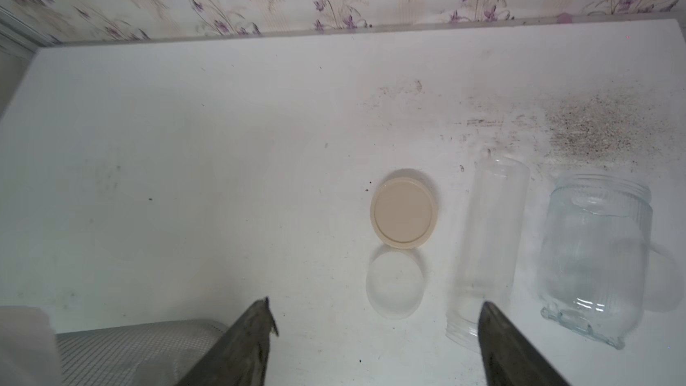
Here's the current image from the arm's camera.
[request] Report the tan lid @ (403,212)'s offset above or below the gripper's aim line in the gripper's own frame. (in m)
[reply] Go 0.115m down.
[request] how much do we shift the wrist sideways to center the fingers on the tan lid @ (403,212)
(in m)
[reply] Roughly 0.036m right for the tan lid @ (403,212).
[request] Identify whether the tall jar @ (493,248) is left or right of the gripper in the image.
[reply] The tall jar @ (493,248)? right.
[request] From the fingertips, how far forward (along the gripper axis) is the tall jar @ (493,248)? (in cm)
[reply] About 18.0cm, forward only.
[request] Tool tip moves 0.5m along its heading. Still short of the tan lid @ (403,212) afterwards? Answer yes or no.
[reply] no
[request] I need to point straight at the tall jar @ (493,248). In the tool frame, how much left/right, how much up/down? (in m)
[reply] It's 0.137m right and 0.138m down.
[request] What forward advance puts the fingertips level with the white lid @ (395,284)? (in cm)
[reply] 15.9cm.
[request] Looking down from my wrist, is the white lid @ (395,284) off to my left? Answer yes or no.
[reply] no
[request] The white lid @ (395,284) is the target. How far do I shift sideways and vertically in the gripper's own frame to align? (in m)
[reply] Move the gripper 0.024m right and 0.169m down.
